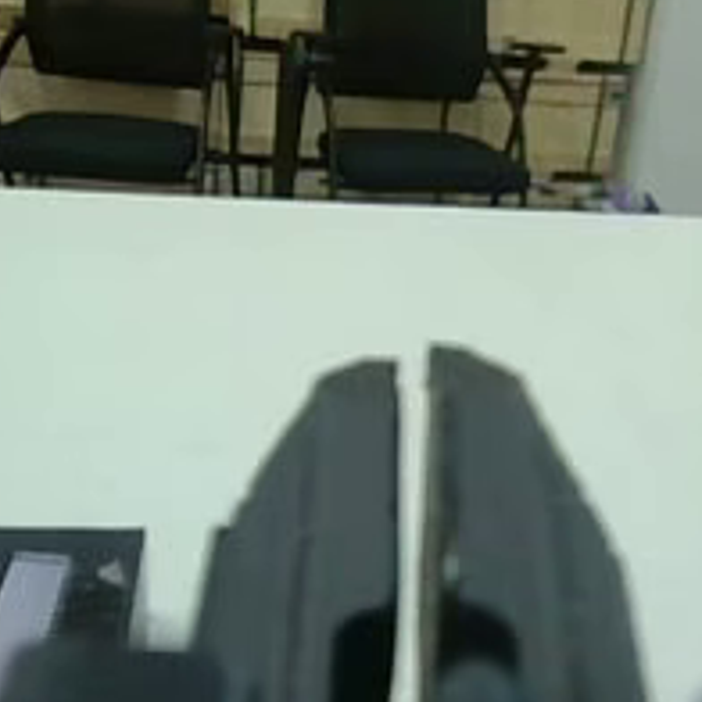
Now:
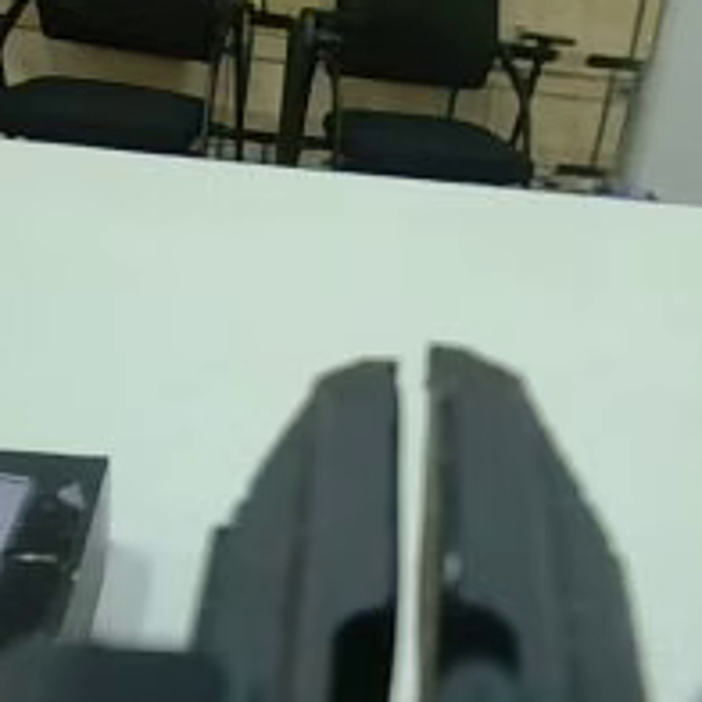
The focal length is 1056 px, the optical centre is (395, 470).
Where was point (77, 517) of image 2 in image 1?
[118, 597]
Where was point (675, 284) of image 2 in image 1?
[692, 301]
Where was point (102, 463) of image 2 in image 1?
[138, 536]
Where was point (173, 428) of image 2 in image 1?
[196, 484]
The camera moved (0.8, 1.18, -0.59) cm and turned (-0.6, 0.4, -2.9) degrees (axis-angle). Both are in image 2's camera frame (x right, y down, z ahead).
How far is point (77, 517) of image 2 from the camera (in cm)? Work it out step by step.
In image 1: (118, 597)
Lens distortion: small
Corrected for the turn = (118, 597) rotated by (0.6, -0.4, 2.9) degrees = (105, 572)
Disparity in y = 572 - 517 = 55 px
Pixels from centre = 572 - 470 = 102 px
Depth = (focal length * move down - pixels from centre * move ahead) / disparity = (1056 * 1.18 - 102 * (-0.59)) / 55 = (1246.08 - (-60.18)) / 55 = 1306.26 / 55 = 23.8 cm
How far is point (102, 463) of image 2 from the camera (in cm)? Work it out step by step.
In image 1: (138, 536)
Lens distortion: small
Corrected for the turn = (138, 536) rotated by (0.6, -0.4, 2.9) degrees = (128, 512)
Disparity in y = 512 - 463 = 49 px
Pixels from centre = 512 - 470 = 42 px
Depth = (focal length * move down - pixels from centre * move ahead) / disparity = (1056 * 1.18 - 42 * (-0.59)) / 49 = (1246.08 - (-24.78)) / 49 = 1270.86 / 49 = 25.9 cm
